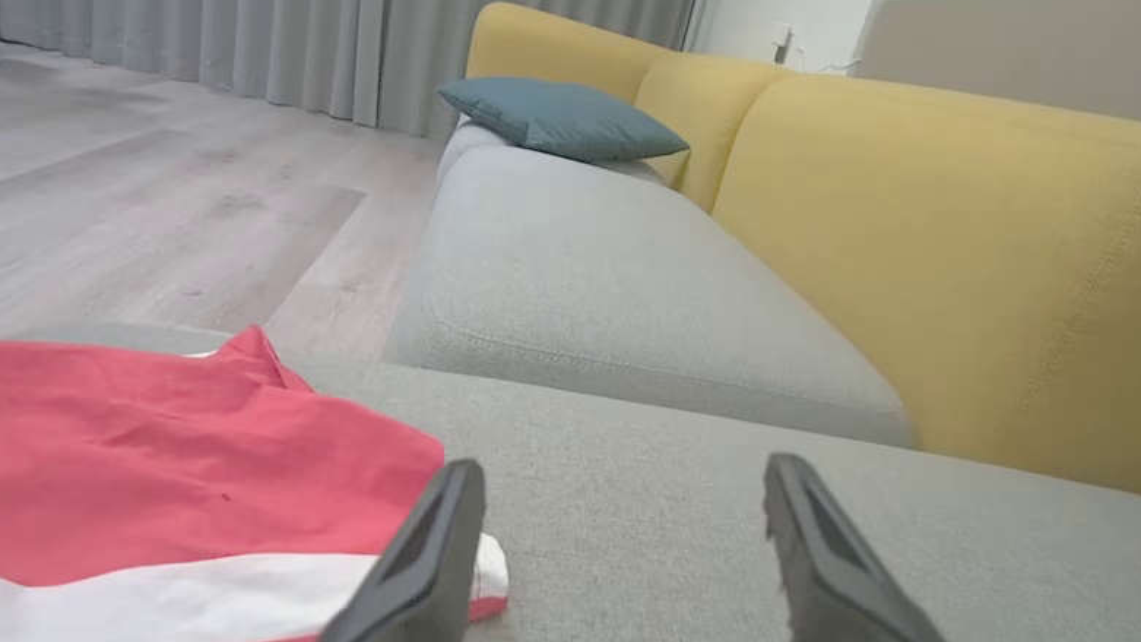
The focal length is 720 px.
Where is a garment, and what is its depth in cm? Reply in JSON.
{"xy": [6, 522], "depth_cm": 24.8}
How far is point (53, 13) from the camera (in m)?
3.060
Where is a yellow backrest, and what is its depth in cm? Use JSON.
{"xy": [1058, 259], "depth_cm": 68.5}
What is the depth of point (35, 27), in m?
3.065
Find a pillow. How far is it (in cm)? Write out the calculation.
Pixel: (570, 120)
Opposite edges: (438, 90), (686, 147)
Size in pixels = sqrt((686 - 438)**2 + (147 - 90)**2) = 254 px
Actual size ~ 64.6 cm
Depth = focal length * actual size / size in pixels = 720 * 64.6 / 254 = 183.1 cm
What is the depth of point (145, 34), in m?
3.164
